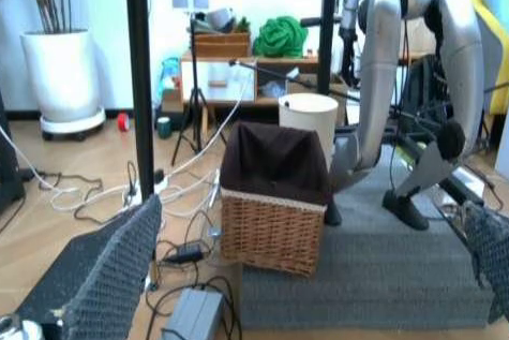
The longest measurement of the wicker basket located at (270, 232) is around 10.9 inches.
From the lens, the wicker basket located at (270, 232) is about 39.1 inches away.
